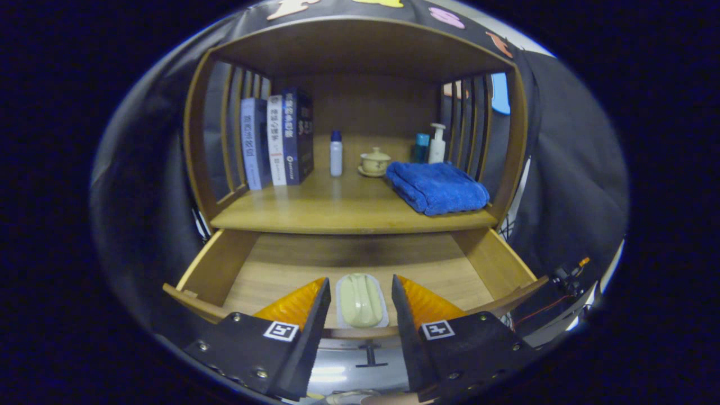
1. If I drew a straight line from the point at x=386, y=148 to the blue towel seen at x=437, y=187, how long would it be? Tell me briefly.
Around 12.4 inches.
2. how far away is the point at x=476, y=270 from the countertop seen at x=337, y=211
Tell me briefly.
Around 12.3 inches, point to point.
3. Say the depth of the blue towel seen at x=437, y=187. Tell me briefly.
The depth is 11.4 inches.
